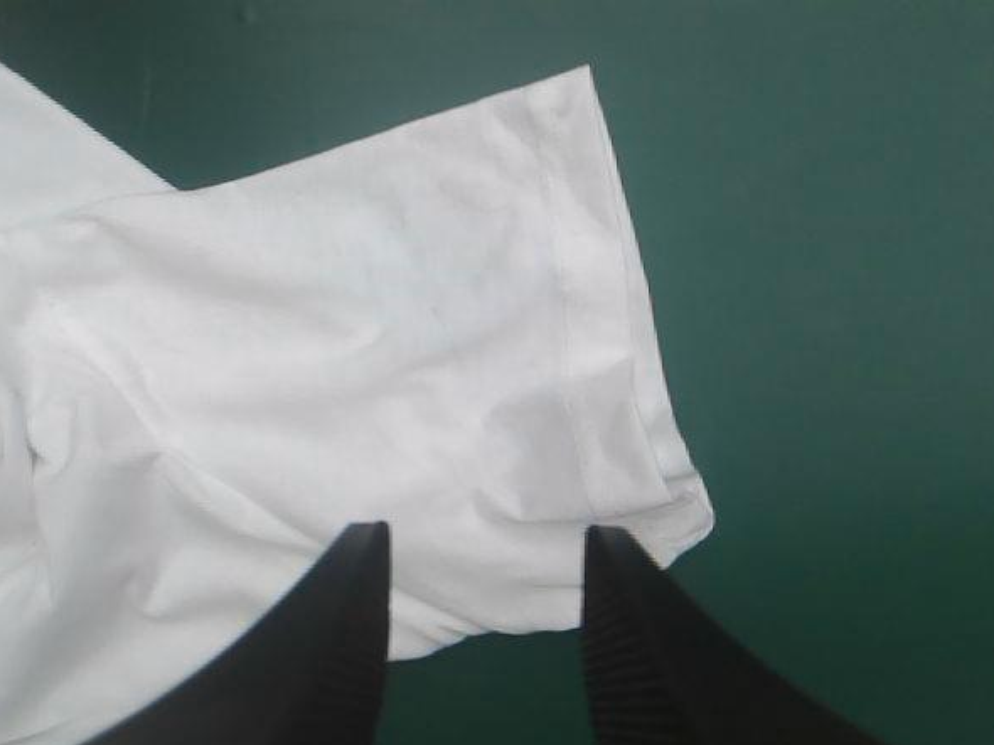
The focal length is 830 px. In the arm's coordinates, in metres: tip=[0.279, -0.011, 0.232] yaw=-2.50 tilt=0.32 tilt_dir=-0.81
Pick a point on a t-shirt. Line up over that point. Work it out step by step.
T-shirt: pixel (331, 336)
Spot straight below the gripper: (498, 446)
Offset right in the image ≈ -0.054 m
Offset up in the image ≈ 0.034 m
Image right, in the arm's axes = (cos(yaw), sin(yaw)) = (cos(-2.50), sin(-2.50)) = (-0.801, -0.598)
Image up, in the arm's axes = (-sin(yaw), cos(yaw)) = (0.598, -0.801)
Move = offset right · image right + offset up · image up = -0.054 · (-0.801, -0.598) + 0.034 · (0.598, -0.801) = (0.064, 0.005) m
New position = tip + move = (0.279, -0.011) + (0.064, 0.005) = (0.343, -0.006) m
Length of the move = √(0.064² + 0.005²) = 0.064 m
Already lined up (within 0.02 m)? 0.064 ≥ 0.02, so no
